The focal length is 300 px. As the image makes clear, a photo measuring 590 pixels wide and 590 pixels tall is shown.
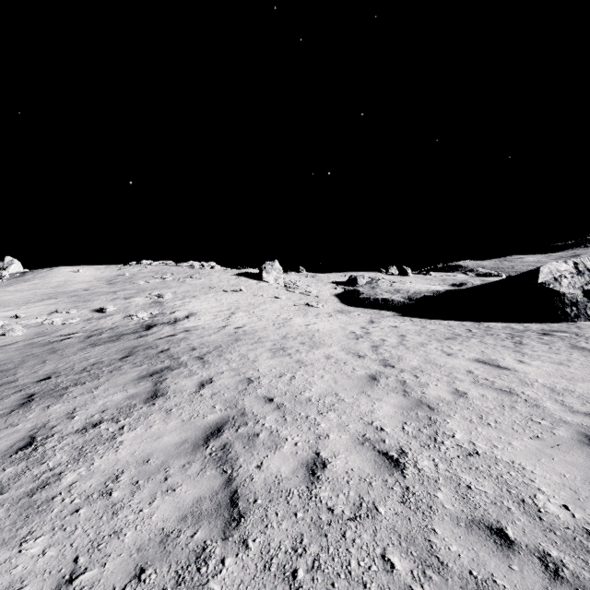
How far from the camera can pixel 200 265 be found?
47.0 metres

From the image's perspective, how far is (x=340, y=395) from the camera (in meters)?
6.41

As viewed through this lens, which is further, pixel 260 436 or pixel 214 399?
pixel 214 399

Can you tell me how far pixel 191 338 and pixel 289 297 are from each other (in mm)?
19465

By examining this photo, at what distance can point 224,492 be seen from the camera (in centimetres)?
361

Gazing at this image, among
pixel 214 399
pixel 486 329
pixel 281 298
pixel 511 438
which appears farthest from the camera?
pixel 281 298

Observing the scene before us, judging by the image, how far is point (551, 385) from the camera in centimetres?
680

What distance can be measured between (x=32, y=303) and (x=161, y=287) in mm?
11151

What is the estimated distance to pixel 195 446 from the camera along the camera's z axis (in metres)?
4.62

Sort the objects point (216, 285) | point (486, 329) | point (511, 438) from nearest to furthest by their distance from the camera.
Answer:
point (511, 438) < point (486, 329) < point (216, 285)

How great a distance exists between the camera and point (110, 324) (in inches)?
679

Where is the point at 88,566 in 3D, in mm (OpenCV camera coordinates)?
(-1942, 2547, 2768)

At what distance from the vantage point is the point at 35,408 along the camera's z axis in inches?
247

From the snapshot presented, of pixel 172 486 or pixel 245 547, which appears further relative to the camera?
pixel 172 486

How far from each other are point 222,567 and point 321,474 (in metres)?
1.53

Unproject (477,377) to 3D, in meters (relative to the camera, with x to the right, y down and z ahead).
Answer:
(4.64, 2.09, 7.48)

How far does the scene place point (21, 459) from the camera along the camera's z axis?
4.48 meters

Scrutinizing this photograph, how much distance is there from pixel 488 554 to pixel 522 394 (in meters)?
4.86

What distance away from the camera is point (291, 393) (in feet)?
21.4

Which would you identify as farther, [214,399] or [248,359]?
[248,359]

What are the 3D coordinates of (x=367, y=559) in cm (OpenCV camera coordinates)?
(66, 241, 269)

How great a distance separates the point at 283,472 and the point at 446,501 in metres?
1.95

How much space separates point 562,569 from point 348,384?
469cm
